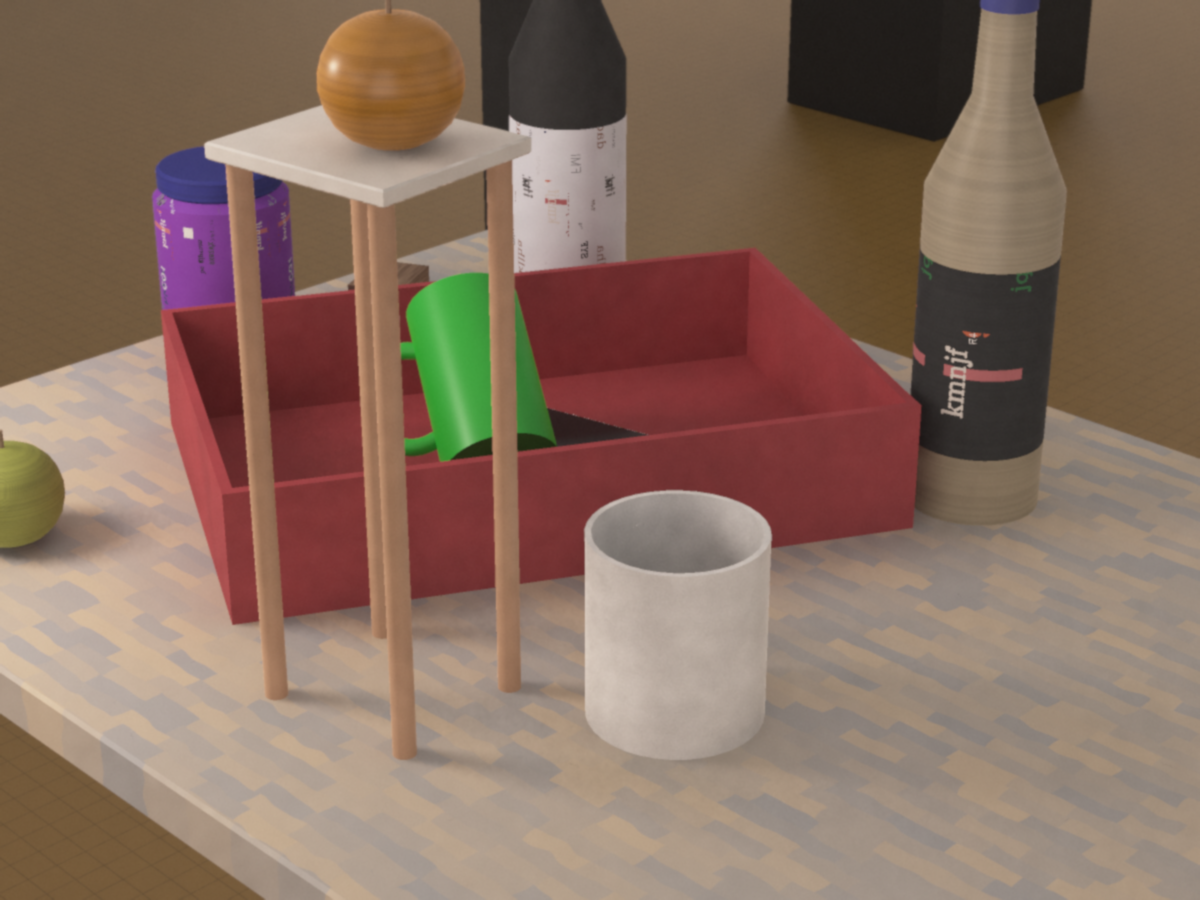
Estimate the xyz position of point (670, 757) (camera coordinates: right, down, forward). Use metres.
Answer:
(0.033, 0.143, 1.037)

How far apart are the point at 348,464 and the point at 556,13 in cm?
32.0

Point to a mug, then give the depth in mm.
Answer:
[676, 628], 1007 mm

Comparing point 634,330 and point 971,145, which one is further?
point 634,330

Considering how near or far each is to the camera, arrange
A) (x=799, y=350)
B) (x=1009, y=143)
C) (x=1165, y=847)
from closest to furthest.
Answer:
(x=1165, y=847) < (x=1009, y=143) < (x=799, y=350)

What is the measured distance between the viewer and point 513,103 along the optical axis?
4.711ft

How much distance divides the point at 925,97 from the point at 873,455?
3170mm

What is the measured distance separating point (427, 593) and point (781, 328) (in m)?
0.337

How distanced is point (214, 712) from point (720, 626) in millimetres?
252

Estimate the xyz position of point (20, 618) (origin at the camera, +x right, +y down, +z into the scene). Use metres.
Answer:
(-0.300, 0.087, 1.157)

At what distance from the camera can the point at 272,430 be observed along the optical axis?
1359 millimetres

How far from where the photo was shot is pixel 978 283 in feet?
3.911

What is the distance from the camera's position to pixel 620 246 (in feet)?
4.846

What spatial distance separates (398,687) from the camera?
1.021 metres

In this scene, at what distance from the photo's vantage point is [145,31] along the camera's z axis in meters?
5.048

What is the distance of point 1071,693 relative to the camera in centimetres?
109.1

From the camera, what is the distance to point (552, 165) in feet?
4.696

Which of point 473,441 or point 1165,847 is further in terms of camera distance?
point 473,441
